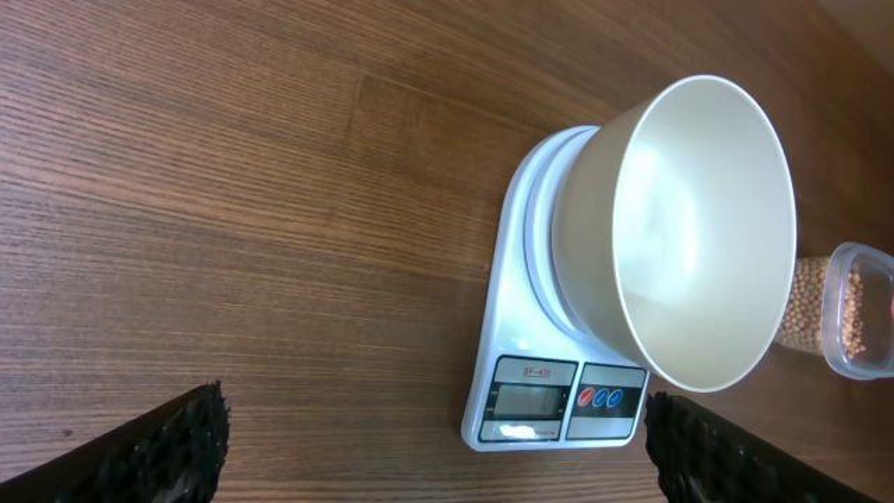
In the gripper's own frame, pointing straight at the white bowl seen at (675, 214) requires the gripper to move down.
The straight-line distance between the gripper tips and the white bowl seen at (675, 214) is 280 millimetres.
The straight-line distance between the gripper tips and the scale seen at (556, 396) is 222 millimetres.
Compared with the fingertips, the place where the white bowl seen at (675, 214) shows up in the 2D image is higher.
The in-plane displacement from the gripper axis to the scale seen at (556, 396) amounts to 72 millimetres to the right and 143 millimetres down.
